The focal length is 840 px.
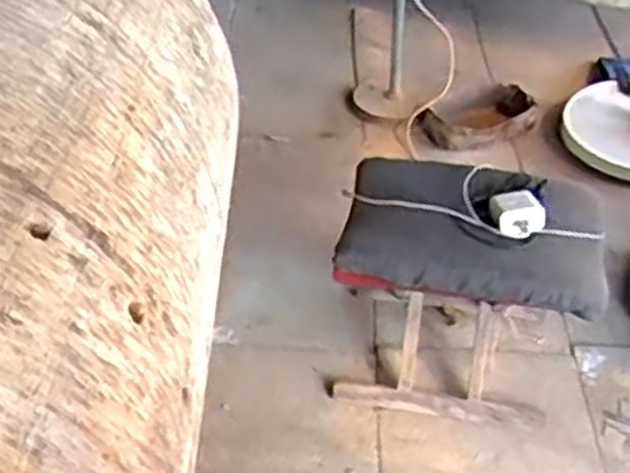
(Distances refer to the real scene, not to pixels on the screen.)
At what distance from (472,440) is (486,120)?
2.513ft

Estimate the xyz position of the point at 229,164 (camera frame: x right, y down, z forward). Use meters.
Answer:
(-0.093, -0.076, 0.904)

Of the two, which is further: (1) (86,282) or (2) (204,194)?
(2) (204,194)

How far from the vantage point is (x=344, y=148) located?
1.689 meters

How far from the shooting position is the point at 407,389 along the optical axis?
1.175 meters

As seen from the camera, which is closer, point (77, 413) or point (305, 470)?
point (77, 413)

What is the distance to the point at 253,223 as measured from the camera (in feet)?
4.813

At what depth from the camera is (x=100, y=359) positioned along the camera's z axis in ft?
1.736

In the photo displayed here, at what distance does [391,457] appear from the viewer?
111.8 cm

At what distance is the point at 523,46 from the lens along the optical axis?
6.043ft

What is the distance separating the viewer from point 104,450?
497mm

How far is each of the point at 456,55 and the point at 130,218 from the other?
125.0 cm

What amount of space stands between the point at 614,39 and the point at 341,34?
0.611m

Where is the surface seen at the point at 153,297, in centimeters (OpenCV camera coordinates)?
(-12.0, 4.6, 62.0)

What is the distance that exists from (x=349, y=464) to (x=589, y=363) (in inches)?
15.71

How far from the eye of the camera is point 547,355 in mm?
1260

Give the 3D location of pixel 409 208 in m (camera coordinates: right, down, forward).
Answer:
(0.120, -0.034, 1.089)

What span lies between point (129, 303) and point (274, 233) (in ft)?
2.912

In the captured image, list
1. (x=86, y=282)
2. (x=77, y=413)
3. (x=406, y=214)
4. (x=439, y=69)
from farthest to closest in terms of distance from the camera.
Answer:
(x=439, y=69)
(x=406, y=214)
(x=86, y=282)
(x=77, y=413)

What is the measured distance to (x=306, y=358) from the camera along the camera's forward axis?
1.253 m

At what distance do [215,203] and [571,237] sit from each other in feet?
1.562

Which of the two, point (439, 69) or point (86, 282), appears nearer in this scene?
point (86, 282)

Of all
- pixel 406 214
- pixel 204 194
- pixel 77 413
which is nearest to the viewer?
pixel 77 413
